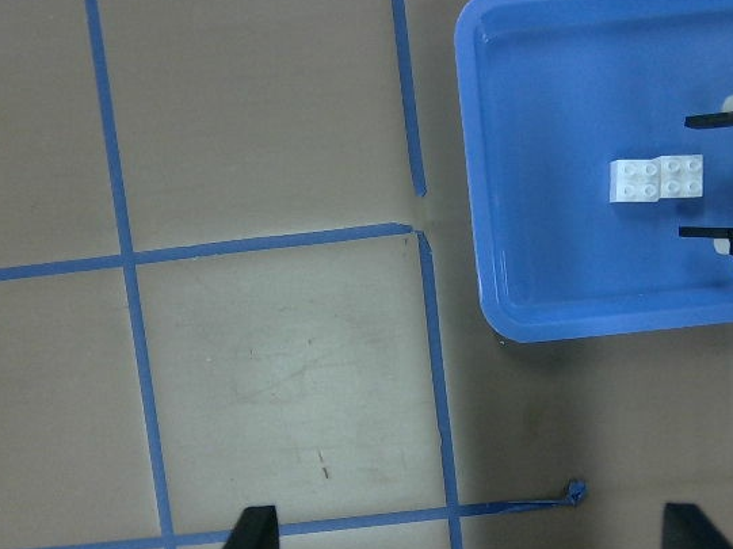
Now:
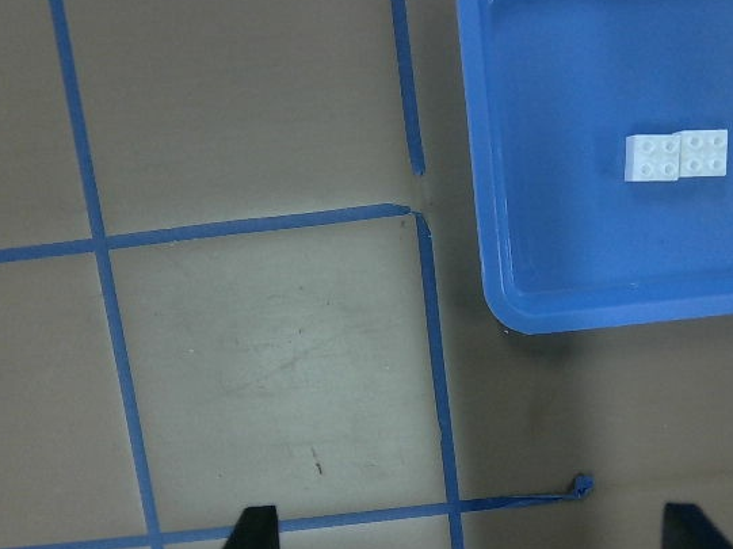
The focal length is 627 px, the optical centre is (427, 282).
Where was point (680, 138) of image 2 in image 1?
[659, 163]
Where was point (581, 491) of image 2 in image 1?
[575, 496]
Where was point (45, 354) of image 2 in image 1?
[73, 362]
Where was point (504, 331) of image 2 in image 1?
[500, 341]
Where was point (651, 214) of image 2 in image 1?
[634, 233]
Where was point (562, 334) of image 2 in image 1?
[555, 344]
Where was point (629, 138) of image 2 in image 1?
[612, 163]
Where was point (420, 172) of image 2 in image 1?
[422, 194]
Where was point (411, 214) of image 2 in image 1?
[413, 233]
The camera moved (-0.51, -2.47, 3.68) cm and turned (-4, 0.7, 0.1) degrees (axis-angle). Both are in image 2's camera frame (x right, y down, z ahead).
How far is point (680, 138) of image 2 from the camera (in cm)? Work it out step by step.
In image 1: (659, 163)
Lens distortion: small
Corrected for the turn = (659, 163) rotated by (4, -0.7, -0.1) degrees = (654, 117)
Parallax in x = 654 - 680 = -26 px
Pixels from centre = 654 - 427 = 227 px
Depth = (focal length × move right - pixels from centre × move ahead) / parallax = (627 × (-0.51) - 227 × 3.68) / (-26) = (-319.77 - 835.36) / (-26) = -1155.13 / (-26) = 44.4 cm
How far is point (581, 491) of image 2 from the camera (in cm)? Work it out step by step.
In image 1: (575, 496)
Lens distortion: small
Corrected for the turn = (575, 496) rotated by (4, -0.7, -0.1) degrees = (564, 447)
Parallax in y = 447 - 491 = -44 px
Pixels from centre = 447 - 282 = 165 px
Depth = (focal length × move down - pixels from centre × move ahead) / parallax = (627 × (-2.47) - 165 × 3.68) / (-44) = (-1548.69 - 607.2) / (-44) = -2155.89 / (-44) = 49.0 cm
